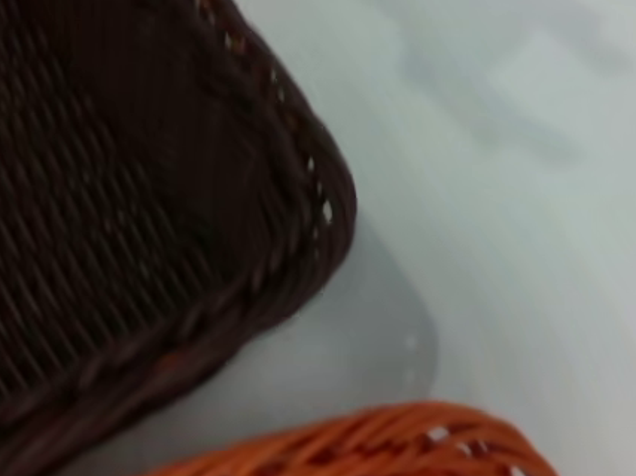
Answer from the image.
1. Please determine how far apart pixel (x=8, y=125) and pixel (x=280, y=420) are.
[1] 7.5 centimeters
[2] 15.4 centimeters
[2]
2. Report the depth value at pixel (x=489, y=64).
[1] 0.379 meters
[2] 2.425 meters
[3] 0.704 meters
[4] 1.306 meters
[1]
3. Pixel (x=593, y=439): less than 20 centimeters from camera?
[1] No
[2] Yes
[1]
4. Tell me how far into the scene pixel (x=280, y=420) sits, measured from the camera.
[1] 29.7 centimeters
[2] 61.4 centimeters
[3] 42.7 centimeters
[1]
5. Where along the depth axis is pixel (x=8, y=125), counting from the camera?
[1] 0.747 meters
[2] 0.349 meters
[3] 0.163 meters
[2]
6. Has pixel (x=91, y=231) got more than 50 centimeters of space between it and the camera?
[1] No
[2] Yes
[1]
